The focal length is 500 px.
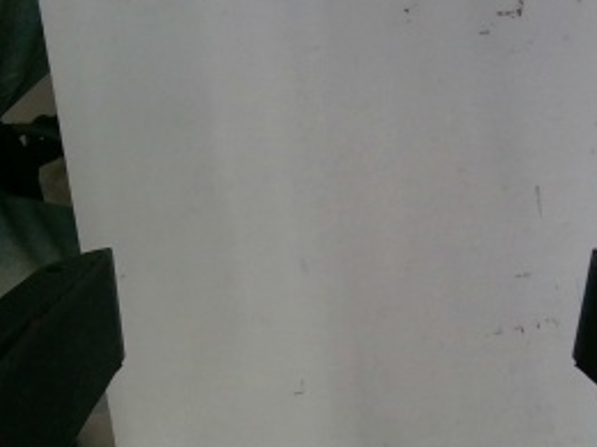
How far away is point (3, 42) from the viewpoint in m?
0.41

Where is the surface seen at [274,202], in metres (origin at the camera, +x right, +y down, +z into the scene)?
(-0.012, -0.010, 0.252)

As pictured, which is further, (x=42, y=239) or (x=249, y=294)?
(x=42, y=239)

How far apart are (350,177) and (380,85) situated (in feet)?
0.16

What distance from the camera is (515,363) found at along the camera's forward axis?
249mm

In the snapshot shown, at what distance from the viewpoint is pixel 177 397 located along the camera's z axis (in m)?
0.25

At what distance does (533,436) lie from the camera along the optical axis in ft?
0.82

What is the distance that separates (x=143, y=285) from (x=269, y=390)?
0.08 meters

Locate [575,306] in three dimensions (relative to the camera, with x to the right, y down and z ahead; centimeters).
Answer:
(14.0, 4.2, 24.9)

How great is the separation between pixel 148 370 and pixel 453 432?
15.8 cm

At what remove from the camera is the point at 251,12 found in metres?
0.25

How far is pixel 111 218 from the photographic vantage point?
0.25 m

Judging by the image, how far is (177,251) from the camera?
25.2 cm

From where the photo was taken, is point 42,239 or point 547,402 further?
point 42,239

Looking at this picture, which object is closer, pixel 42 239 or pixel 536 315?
pixel 536 315

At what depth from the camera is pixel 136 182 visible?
0.829 feet

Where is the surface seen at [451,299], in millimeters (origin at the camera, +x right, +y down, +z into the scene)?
(77, 38, 250)

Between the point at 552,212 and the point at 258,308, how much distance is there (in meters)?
0.16

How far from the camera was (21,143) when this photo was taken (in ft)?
1.70

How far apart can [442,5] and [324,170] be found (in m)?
0.10

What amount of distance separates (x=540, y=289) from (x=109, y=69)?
24.5 cm
